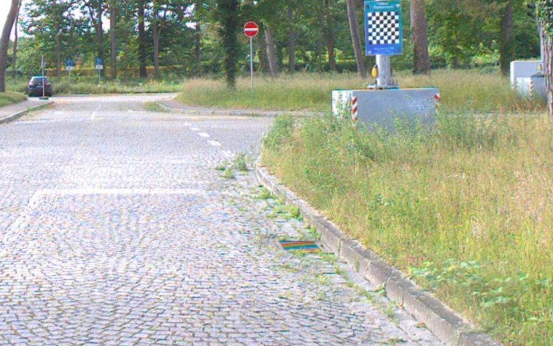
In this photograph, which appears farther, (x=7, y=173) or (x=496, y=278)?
(x=7, y=173)

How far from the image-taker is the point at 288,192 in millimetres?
13206

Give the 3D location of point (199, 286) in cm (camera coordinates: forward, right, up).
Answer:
(786, -57, -78)

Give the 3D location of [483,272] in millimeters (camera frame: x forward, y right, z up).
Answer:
(7423, 1368, -625)

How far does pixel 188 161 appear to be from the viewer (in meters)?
18.1

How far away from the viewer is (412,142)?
565 inches

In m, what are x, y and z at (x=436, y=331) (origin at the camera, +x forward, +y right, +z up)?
(7.04, 1.00, -0.95)

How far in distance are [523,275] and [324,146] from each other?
7.56 meters

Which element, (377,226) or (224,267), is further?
(377,226)

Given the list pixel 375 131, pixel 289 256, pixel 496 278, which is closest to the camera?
pixel 496 278

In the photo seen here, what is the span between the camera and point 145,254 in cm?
893

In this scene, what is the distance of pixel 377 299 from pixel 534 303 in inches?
64.1

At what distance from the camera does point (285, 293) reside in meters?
7.67

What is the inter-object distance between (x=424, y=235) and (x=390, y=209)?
111 centimetres

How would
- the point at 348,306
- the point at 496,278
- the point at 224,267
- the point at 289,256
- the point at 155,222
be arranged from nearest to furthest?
the point at 496,278
the point at 348,306
the point at 224,267
the point at 289,256
the point at 155,222

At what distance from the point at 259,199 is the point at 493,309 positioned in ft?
22.5

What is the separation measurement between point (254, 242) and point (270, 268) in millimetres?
1399

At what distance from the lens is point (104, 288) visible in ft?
25.1

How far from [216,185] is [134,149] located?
6.33m

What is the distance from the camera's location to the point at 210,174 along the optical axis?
16182 mm

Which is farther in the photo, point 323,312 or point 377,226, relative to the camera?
point 377,226

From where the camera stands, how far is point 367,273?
29.5ft

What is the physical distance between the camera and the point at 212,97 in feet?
155
